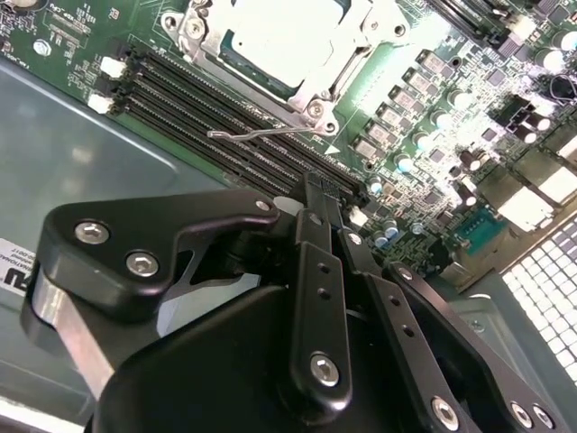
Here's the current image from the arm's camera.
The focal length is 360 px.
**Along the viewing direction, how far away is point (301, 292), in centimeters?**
Roughly 8.2 cm from the viewpoint.

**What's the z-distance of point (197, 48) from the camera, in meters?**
It's roughly 0.171 m from the lens.

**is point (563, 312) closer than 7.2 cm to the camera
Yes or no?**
No

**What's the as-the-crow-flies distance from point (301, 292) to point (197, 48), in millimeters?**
140 mm or so.

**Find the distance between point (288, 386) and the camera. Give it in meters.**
It's 0.062 m away.

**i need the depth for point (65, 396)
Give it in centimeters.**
About 8.5 cm.

